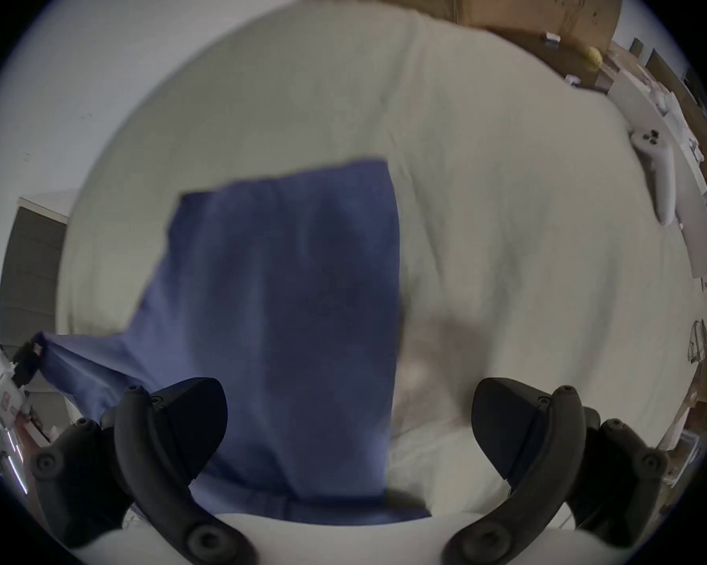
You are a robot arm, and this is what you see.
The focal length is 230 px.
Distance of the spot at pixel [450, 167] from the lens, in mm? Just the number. 109
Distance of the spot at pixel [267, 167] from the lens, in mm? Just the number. 129
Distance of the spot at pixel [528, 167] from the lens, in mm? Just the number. 101
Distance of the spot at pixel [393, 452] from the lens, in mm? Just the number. 93
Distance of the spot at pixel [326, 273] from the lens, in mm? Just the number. 112
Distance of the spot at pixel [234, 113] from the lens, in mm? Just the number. 150
